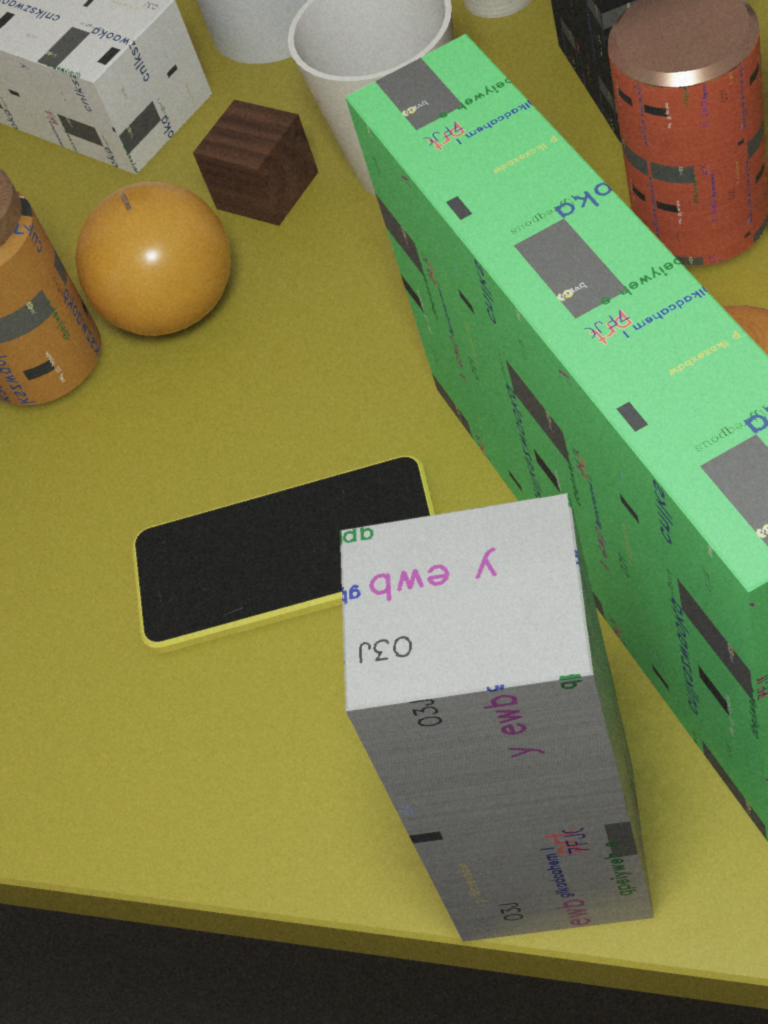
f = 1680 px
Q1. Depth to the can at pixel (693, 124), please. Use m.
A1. 0.739

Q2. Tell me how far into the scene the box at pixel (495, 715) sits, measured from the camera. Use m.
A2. 0.503

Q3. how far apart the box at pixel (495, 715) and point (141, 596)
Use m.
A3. 0.303

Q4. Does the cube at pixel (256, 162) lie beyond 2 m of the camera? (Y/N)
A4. N.

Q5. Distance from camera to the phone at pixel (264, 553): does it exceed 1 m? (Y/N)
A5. N.

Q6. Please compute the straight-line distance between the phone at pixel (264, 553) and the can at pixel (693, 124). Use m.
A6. 0.271

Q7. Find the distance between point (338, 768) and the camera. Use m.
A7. 0.704

